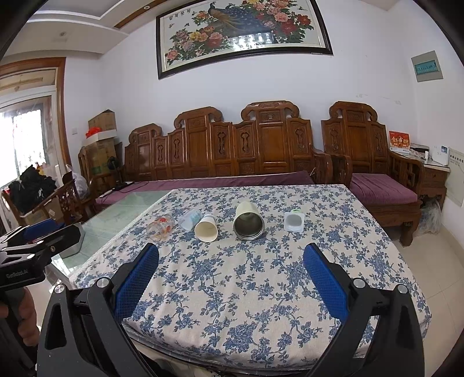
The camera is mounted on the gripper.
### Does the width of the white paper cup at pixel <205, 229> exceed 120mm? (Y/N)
N

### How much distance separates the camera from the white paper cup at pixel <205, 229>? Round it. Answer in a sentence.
From where the picture was taken, the white paper cup at pixel <205, 229> is about 53cm away.

